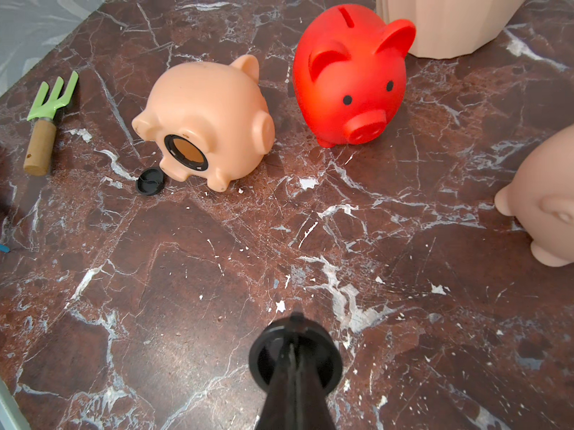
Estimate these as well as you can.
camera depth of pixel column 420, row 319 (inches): 8
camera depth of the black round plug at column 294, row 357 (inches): 3
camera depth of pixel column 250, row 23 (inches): 15
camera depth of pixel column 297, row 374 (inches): 3
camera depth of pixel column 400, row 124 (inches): 11
